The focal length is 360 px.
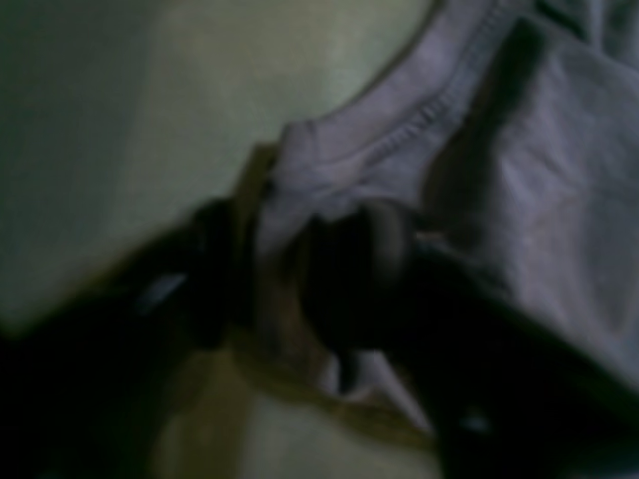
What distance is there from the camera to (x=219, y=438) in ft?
0.38

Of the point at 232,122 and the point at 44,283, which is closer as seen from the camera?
the point at 44,283

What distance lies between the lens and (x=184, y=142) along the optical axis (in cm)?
12.2

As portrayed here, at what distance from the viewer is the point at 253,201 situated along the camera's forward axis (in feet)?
0.41

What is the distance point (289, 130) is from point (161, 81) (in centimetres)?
4.7

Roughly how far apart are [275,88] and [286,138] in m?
0.02

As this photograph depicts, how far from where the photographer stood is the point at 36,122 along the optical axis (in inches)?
4.21

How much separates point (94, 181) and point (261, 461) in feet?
0.35

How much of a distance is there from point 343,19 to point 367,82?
2.9 cm

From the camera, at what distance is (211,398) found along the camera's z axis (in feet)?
0.37

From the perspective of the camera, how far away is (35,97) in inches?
4.24

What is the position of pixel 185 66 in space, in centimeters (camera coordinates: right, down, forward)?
(-4.8, -6.1, 12.5)

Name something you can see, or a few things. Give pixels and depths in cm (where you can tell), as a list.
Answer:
- table [62,132]: 10.9 cm
- t-shirt [582,199]

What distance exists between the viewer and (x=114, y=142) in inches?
4.50

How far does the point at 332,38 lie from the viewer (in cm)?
14.7

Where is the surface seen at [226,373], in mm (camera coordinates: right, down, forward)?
(-30, 43, 113)

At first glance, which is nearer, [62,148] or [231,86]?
[62,148]
